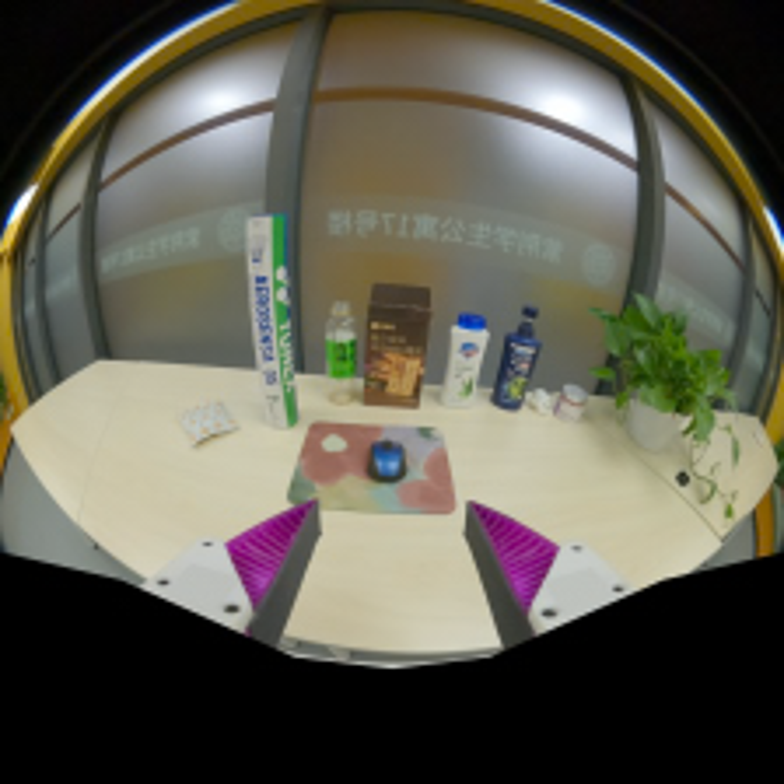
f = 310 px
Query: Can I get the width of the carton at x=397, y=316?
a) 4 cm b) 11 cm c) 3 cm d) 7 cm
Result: b
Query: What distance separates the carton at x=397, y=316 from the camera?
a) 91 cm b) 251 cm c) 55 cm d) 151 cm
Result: c
